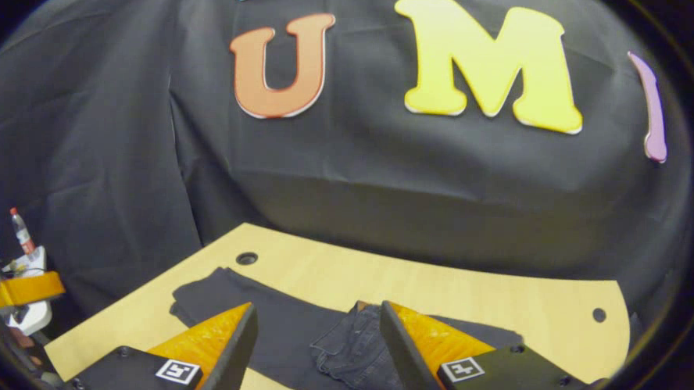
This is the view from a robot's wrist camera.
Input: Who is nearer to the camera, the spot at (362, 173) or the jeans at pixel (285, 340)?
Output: The jeans at pixel (285, 340)
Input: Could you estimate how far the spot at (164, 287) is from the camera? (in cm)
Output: 40.6 cm
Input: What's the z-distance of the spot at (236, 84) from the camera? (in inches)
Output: 22.0 in
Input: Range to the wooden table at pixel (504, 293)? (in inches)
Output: 16.5 in
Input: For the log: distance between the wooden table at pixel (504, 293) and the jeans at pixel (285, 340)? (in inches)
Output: 17.6 in
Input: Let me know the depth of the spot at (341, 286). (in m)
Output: 0.474 m
